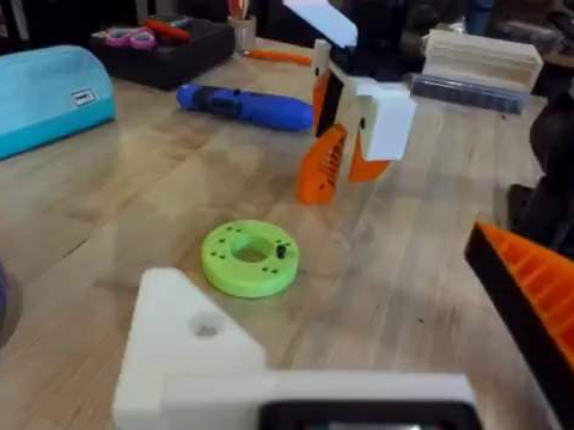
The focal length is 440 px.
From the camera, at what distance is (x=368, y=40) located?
373 mm

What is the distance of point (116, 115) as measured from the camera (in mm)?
625

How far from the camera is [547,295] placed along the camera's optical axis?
0.13 m

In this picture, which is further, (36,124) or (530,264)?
(36,124)

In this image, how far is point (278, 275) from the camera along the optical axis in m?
0.37

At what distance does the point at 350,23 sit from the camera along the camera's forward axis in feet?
1.17

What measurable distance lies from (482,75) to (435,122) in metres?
0.17

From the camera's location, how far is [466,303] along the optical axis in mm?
396

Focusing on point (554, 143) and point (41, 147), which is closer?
point (554, 143)

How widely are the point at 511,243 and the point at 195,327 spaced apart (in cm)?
10.8

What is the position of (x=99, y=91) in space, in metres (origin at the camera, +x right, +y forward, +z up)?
(-0.247, 0.566, 0.163)

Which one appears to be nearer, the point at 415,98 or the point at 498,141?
the point at 498,141

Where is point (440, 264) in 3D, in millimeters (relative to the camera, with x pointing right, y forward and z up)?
(151, 436, -49)

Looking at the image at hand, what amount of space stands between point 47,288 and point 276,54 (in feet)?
2.24

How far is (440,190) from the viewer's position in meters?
0.55

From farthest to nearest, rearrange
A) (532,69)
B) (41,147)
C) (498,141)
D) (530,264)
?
1. (532,69)
2. (498,141)
3. (41,147)
4. (530,264)

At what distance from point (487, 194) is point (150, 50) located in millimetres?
540

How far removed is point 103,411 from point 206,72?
0.65 m

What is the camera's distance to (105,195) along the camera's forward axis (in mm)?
468

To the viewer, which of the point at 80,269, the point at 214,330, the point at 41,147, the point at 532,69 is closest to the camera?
the point at 214,330

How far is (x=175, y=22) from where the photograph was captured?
801 millimetres

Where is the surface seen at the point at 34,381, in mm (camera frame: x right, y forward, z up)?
(-174, 291, -115)

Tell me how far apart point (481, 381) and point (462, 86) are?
585mm
